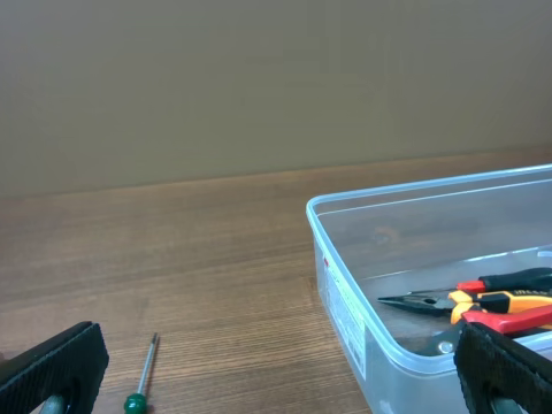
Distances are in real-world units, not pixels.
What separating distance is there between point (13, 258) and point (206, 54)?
361 millimetres

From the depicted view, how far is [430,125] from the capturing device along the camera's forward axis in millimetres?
638

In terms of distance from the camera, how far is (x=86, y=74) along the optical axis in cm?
52.3

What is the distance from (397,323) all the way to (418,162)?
0.389 meters

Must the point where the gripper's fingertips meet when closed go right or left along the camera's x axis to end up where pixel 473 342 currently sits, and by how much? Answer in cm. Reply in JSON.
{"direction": "right", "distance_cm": 4.6}

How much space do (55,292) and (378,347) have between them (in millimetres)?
338

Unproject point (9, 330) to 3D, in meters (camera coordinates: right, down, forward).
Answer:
(-0.242, 0.113, 0.341)

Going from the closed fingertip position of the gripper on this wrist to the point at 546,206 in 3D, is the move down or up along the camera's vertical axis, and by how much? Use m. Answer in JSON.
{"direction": "up", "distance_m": 0.035}

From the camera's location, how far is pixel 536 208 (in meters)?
0.380

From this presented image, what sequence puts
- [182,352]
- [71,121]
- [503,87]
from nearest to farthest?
[182,352] → [71,121] → [503,87]

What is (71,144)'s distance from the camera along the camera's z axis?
22.17 inches

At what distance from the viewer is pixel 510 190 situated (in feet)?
1.194

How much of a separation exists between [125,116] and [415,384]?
523 millimetres

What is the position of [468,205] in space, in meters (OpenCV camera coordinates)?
(0.190, -0.002, 0.363)

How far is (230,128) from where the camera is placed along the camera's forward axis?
58.8 cm

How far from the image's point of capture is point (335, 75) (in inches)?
22.61

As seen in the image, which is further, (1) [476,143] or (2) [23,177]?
(1) [476,143]

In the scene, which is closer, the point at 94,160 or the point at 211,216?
the point at 211,216

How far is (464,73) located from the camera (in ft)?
1.976

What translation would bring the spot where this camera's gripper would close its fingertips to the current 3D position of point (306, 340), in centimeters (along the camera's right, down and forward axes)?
(2.5, 7.8, 21.7)

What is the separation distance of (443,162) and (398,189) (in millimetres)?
346

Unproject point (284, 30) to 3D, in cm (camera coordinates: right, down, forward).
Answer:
(1.3, -25.3, 53.4)

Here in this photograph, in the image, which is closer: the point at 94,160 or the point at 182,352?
the point at 182,352

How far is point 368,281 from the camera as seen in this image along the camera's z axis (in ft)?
1.221

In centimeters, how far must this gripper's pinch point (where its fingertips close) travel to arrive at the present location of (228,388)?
21.1

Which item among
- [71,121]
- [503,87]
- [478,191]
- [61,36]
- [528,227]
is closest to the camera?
[478,191]

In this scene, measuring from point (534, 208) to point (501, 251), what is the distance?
5.5 centimetres
